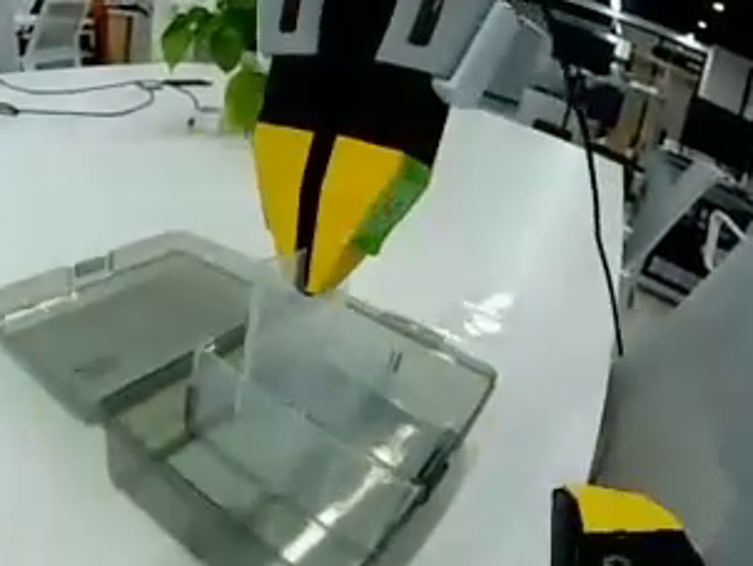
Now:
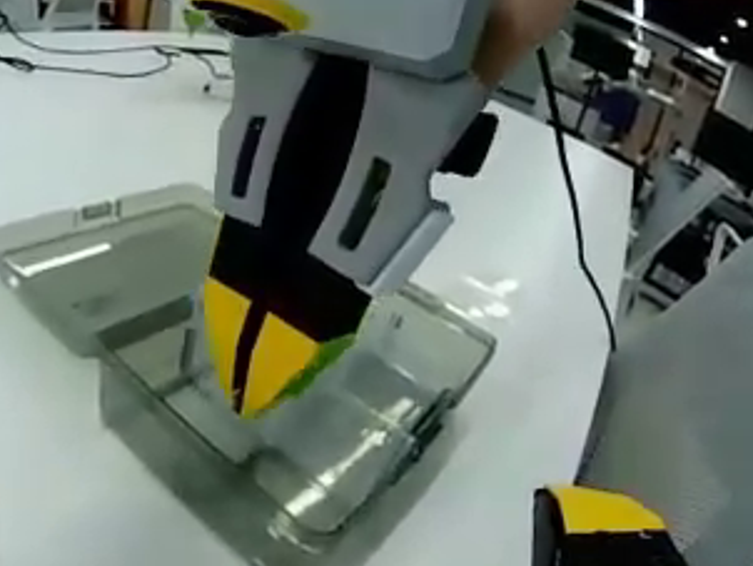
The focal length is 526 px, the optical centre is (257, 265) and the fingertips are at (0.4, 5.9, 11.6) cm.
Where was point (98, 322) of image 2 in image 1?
[101, 388]
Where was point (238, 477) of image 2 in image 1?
[246, 533]
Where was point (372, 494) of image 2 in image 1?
[381, 542]
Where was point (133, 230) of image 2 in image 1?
[128, 282]
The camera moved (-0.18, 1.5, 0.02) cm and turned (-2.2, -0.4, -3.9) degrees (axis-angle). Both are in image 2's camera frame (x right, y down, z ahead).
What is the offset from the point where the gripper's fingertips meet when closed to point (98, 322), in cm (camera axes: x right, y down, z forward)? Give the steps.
Same point in image 1: (101, 388)
Lens distortion: too large to triangulate
Depth by eye ≈ 22.5 cm
Right of the camera ≈ -7.1 cm
Down from the camera ≈ 2.5 cm
Offset = (right, down, depth) − fingertips = (-7.1, 2.5, 22.5) − (0.4, 5.9, 11.6) = (-7.5, -3.4, 10.9) cm
Between the fingers? no
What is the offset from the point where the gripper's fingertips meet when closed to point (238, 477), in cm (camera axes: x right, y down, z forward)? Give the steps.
Same point in image 1: (246, 533)
Lens distortion: too large to triangulate
Depth by eye ≈ 15.4 cm
Right of the camera ≈ -0.6 cm
Down from the camera ≈ 6.6 cm
Offset = (right, down, depth) − fingertips = (-0.6, 6.6, 15.4) − (0.4, 5.9, 11.6) = (-1.0, 0.7, 3.8) cm
Between the fingers? no
